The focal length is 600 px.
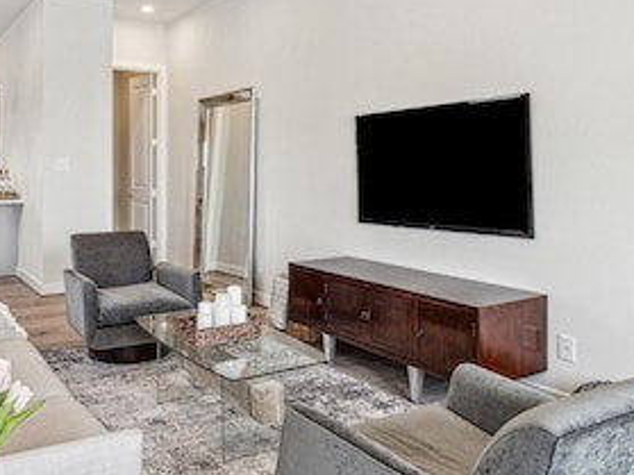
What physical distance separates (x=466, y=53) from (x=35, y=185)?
426 cm

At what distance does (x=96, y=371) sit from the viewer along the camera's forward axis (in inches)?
145

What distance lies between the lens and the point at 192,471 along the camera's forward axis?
8.53ft

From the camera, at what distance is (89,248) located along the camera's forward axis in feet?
13.4

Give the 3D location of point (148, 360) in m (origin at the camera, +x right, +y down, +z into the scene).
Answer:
(-1.12, 0.78, 3.90)

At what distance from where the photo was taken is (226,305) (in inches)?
126

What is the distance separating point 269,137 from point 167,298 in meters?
2.07

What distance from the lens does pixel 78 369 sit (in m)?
3.70

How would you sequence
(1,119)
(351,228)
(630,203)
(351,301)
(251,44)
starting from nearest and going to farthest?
(630,203), (351,301), (351,228), (251,44), (1,119)

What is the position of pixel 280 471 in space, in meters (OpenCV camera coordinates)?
(-0.13, 0.70, 1.94)

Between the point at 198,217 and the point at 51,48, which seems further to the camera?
the point at 198,217

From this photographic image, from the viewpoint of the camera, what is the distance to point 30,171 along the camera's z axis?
5819mm

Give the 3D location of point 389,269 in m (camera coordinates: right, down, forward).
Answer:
(0.43, 0.18, 4.15)

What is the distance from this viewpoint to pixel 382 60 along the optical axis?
4.24 m

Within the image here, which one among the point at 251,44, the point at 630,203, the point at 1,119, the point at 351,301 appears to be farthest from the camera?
the point at 1,119

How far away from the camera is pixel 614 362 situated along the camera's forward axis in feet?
10.7

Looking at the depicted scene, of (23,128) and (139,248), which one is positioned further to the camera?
(23,128)

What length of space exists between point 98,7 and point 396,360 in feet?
14.5

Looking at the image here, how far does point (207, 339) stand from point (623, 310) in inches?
78.9

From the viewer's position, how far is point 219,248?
6.09 meters

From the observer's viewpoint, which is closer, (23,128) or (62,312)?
(62,312)

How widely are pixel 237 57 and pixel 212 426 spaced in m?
3.74

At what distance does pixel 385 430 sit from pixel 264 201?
349cm
